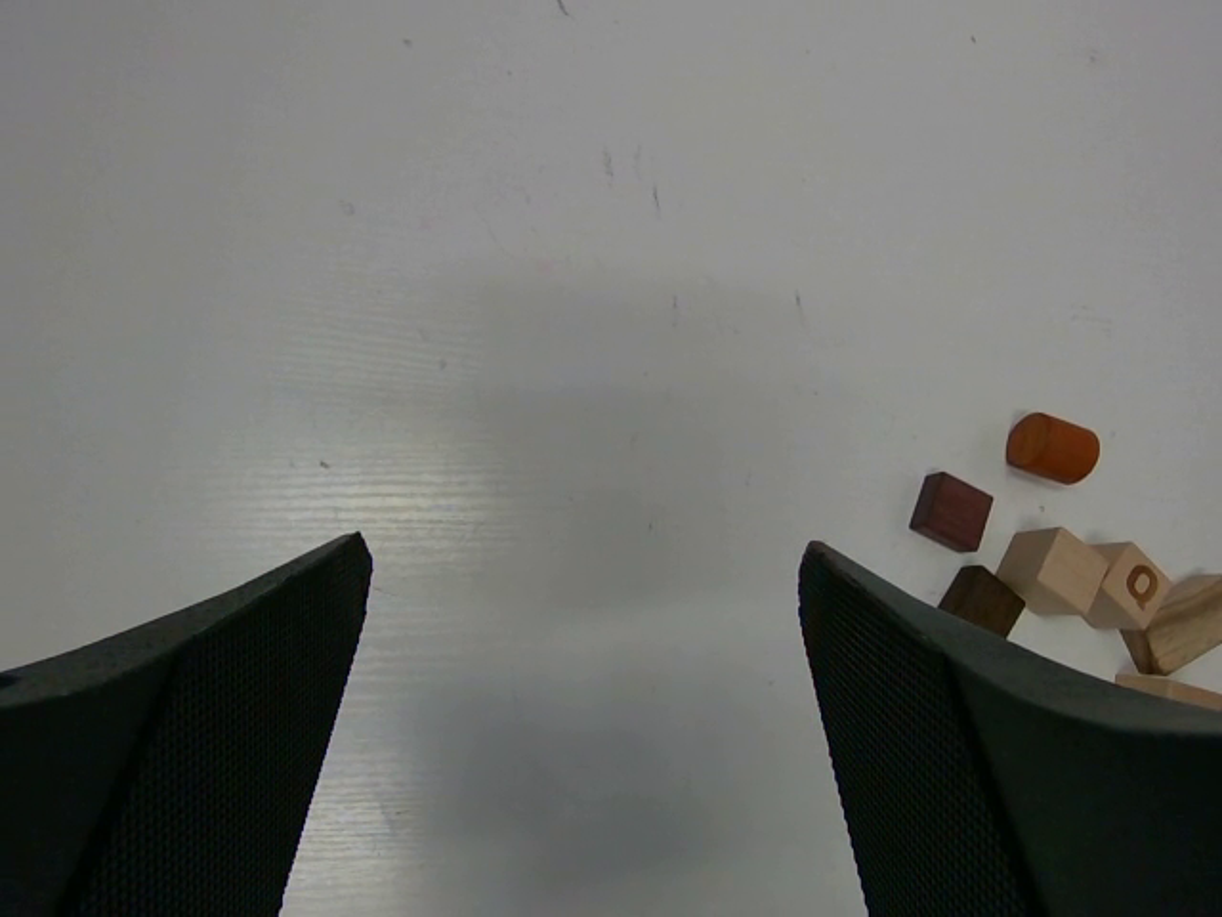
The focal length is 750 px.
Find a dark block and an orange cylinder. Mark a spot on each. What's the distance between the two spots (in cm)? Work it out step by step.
Dark block: pixel (951, 511), depth ≈ 34.8 cm
Orange cylinder: pixel (1051, 447), depth ≈ 35.1 cm
Gap across the image ≈ 5.7 cm
Depth gap = 35.1 − 34.8 = 0.3 cm
Straight-line distance = √(gap across the image² + depth gap²) = √(5.7² + 0.3²) = 5.7 cm
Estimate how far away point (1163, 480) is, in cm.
39.3
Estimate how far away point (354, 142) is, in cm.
33.4
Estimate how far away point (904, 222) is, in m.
0.387
